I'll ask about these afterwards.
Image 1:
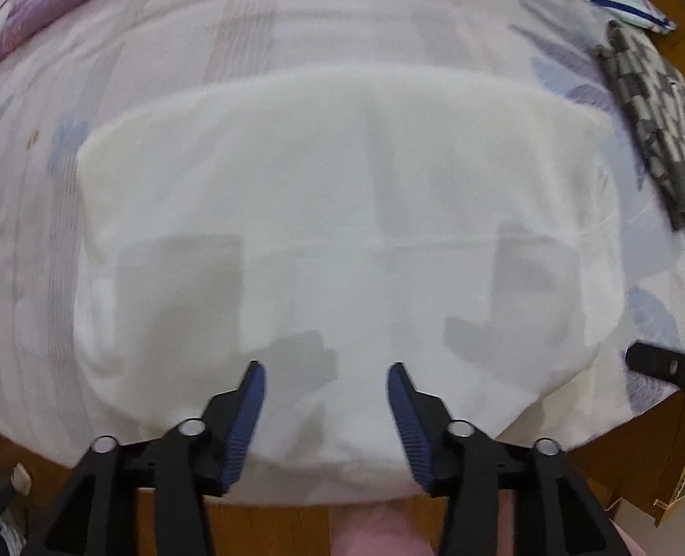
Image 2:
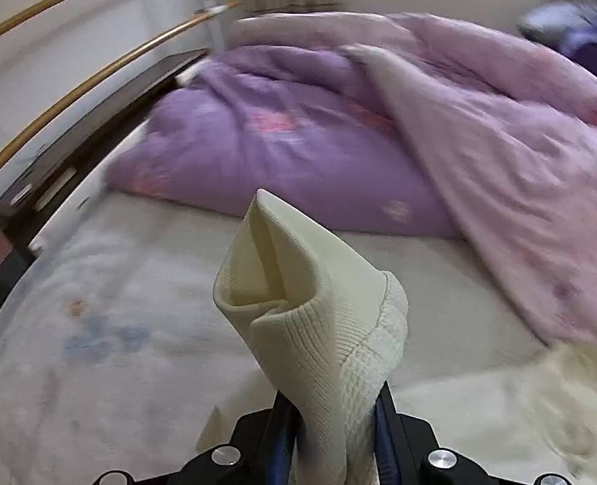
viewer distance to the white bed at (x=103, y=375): 0.495 m.
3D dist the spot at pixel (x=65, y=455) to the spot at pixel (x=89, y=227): 0.504 m.
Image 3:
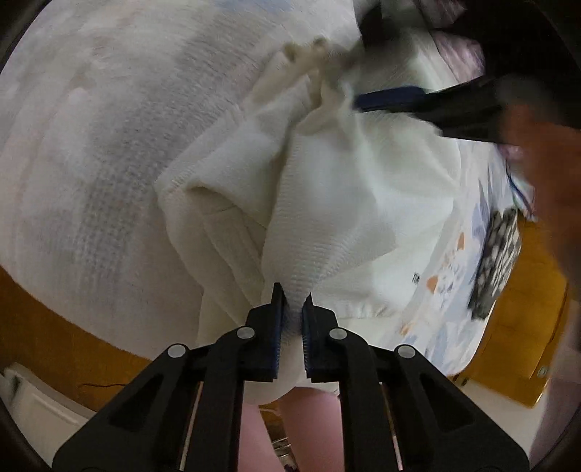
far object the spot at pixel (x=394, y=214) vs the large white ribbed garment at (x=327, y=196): The spot at pixel (x=394, y=214).
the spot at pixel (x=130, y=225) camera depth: 0.170 m.
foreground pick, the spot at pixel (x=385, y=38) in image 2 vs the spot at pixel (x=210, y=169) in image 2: The spot at pixel (x=210, y=169) in image 2.
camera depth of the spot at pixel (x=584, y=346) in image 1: 0.199 m.
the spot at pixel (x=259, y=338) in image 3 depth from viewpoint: 0.081 m.
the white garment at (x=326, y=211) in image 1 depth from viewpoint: 0.193 m.
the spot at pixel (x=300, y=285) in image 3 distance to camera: 0.121 m.
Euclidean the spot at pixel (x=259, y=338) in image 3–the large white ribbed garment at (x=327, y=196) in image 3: 0.111 m.
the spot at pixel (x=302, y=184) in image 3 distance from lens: 0.152 m.
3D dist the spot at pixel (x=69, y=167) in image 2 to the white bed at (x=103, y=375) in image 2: 1.246 m.
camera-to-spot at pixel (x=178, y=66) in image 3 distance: 0.153 m.
